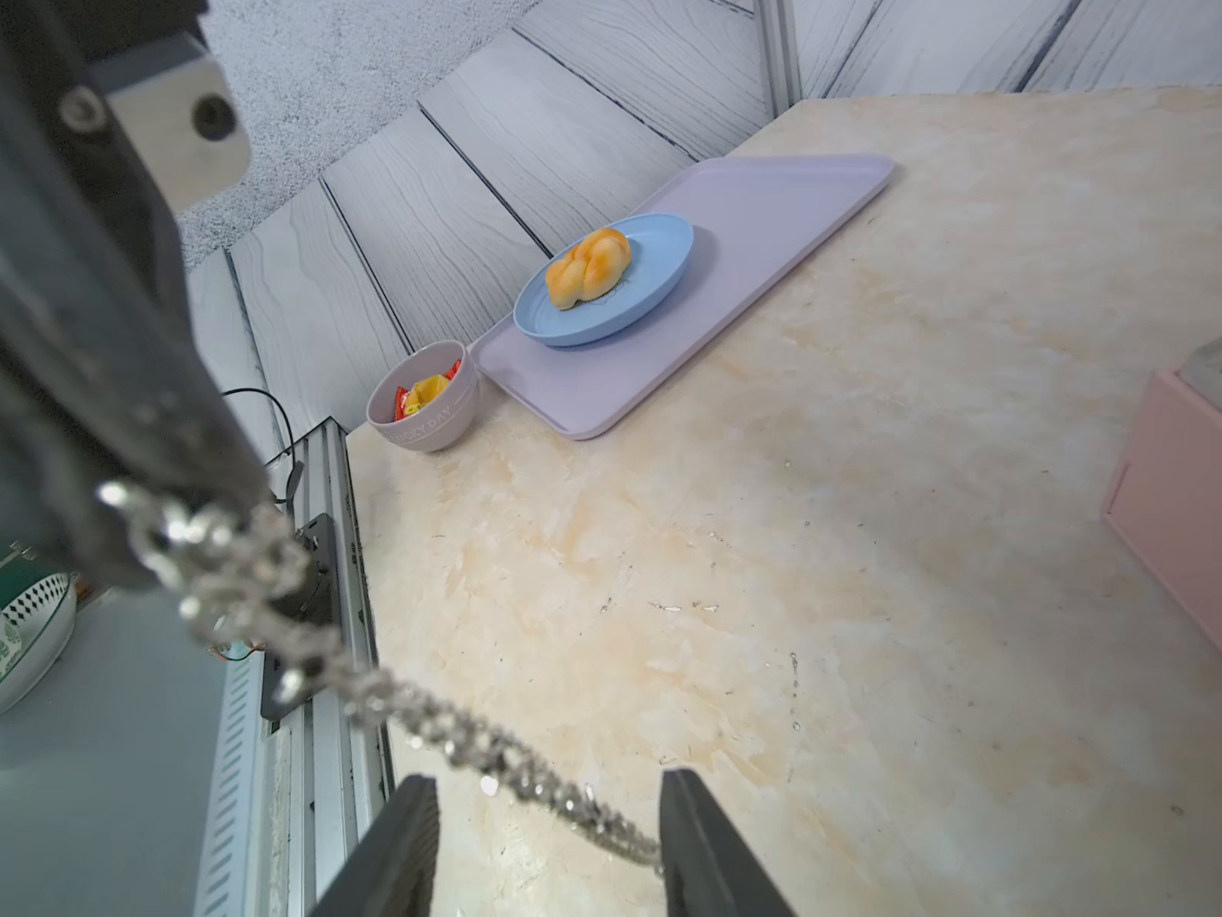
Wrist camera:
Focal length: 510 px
Query: please estimate depth for the blue plate @ 661,237
In metres, please. Digits only.
Result: 0.533
Query: Is the bowl @ 438,425 more than 0.06 m in width?
Result: yes
